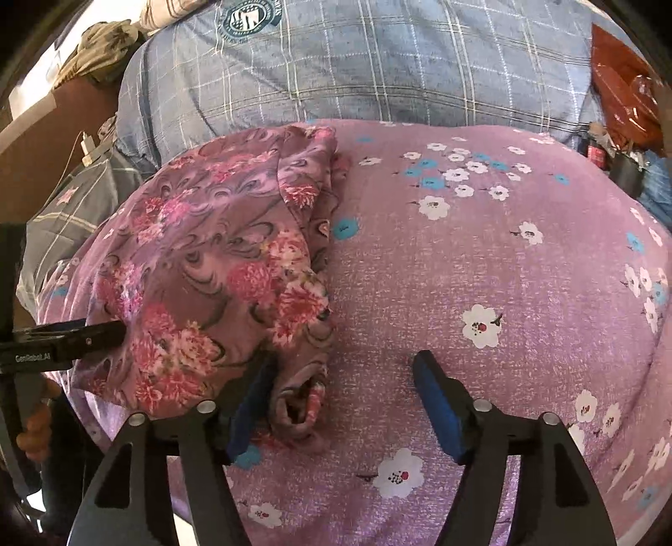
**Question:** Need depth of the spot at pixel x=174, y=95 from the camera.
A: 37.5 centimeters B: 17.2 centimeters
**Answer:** A

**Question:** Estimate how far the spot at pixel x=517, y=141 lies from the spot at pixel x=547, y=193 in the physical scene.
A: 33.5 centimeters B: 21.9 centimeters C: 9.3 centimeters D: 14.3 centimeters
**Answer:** D

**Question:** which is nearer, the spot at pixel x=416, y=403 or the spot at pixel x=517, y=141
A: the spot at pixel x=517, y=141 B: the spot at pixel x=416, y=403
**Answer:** B

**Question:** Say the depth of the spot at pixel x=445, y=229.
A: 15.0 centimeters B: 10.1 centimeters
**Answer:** A

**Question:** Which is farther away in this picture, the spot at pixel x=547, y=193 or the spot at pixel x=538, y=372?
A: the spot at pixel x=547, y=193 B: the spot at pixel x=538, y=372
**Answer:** A

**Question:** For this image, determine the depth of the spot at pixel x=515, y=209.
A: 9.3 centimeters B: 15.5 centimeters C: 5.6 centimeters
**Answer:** B

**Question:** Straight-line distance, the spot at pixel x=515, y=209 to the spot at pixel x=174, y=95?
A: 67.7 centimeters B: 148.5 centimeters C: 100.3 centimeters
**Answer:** A

